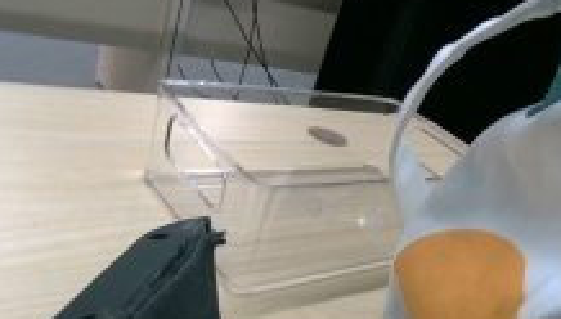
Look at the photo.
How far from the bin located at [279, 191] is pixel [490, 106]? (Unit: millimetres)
Around 1251 millimetres

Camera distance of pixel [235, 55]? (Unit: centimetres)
Around 197.4 centimetres

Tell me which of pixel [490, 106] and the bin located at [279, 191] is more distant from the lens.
Pixel [490, 106]

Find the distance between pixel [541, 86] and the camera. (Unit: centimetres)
Around 130.7 centimetres

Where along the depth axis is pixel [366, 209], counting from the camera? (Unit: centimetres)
Around 38.2 centimetres

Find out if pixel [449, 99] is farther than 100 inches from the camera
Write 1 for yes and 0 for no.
0

